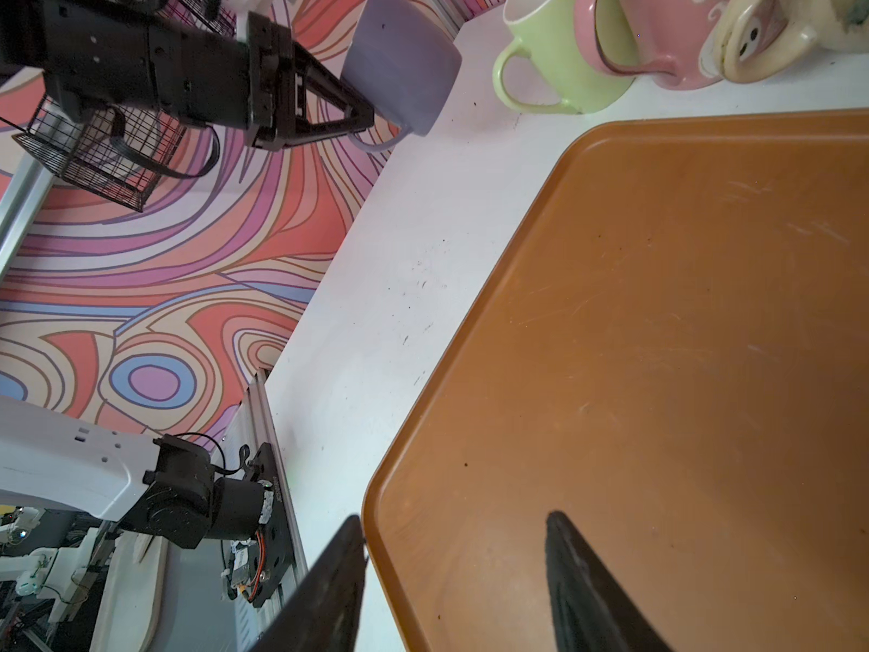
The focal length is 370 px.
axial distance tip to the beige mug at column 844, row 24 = 15.2 cm
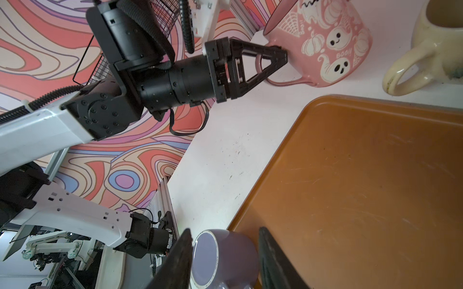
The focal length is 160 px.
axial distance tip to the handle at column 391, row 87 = 13.5 cm
